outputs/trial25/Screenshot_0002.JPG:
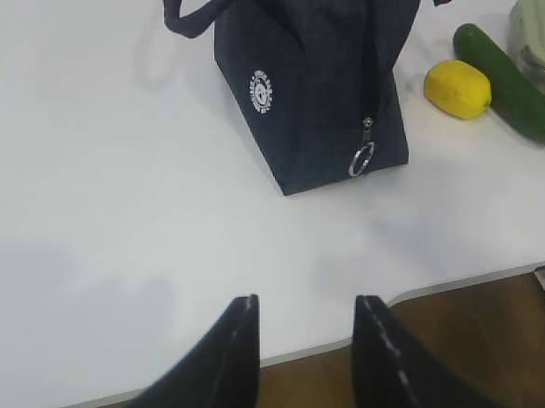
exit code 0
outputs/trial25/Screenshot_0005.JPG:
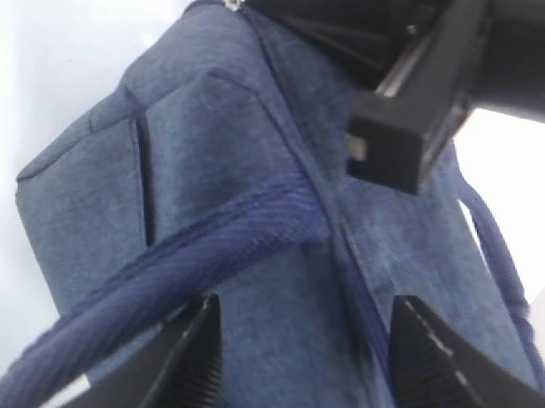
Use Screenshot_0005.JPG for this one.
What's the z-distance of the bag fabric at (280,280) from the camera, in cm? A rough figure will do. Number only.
13

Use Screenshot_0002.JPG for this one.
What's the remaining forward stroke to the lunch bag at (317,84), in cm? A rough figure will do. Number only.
22

